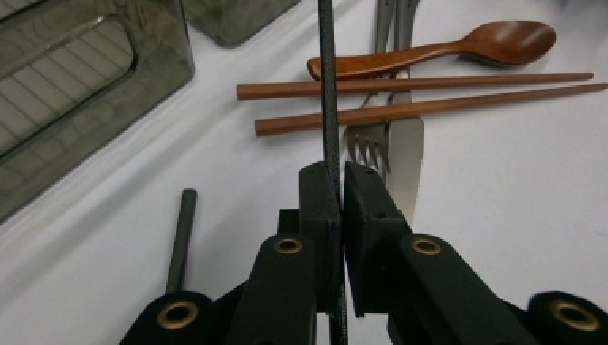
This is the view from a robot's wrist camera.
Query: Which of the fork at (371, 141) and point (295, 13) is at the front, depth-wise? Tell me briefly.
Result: That's the fork at (371, 141).
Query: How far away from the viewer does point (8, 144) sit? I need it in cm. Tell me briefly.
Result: That's 13.1 centimeters.
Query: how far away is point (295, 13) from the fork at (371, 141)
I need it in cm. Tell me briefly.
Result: It's about 11.2 centimeters.
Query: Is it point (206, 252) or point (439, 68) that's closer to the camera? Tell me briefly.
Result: Should be point (206, 252).
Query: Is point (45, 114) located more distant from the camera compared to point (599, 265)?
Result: Nope.
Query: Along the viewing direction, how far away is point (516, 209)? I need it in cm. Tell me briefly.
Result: Somewhere near 18.8 centimeters.
